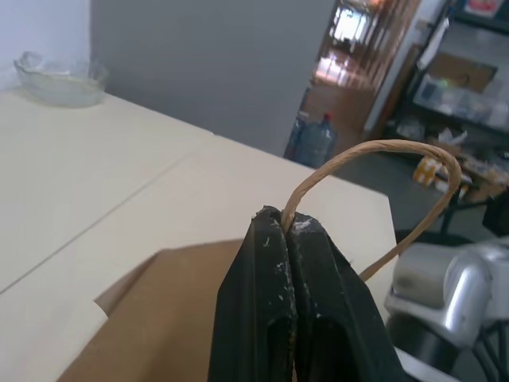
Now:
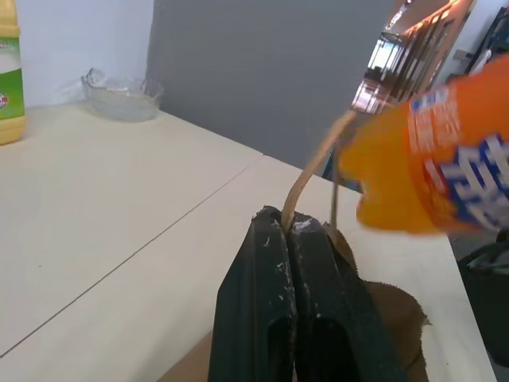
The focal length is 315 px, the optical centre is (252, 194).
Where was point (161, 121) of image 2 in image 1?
[106, 104]
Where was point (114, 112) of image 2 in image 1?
[54, 98]
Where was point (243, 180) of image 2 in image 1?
[189, 162]
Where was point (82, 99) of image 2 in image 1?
[18, 85]
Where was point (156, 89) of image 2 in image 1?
[100, 71]
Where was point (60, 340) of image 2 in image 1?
out of view
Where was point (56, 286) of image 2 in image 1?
out of view
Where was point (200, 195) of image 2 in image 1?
[142, 179]
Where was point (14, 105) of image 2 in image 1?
out of view
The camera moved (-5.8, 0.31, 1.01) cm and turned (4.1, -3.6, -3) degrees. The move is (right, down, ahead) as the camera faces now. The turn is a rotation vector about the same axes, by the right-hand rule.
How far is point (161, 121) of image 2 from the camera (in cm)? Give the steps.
In image 1: (106, 104)
Lens distortion: small
With the camera's turn undone = (106, 104) rotated by (-4.1, 3.6, 3) degrees = (136, 123)
Shift in x = 136 - 161 = -25 px
Pixels from centre = 136 - 252 = -116 px
Depth = (focal length * move right - pixels from centre * move ahead) / shift = (315 * (-5.8) - (-116) * 1.01) / (-25) = (-1827 - (-117.16)) / (-25) = -1709.84 / (-25) = 68.4 cm
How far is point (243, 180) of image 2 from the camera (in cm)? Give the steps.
In image 1: (189, 162)
Lens distortion: small
With the camera's turn undone = (189, 162) rotated by (-4.1, 3.6, 3) degrees = (211, 182)
Shift in x = 211 - 243 = -32 px
Pixels from centre = 211 - 252 = -41 px
Depth = (focal length * move right - pixels from centre * move ahead) / shift = (315 * (-5.8) - (-41) * 1.01) / (-32) = (-1827 - (-41.41)) / (-32) = -1785.59 / (-32) = 55.8 cm
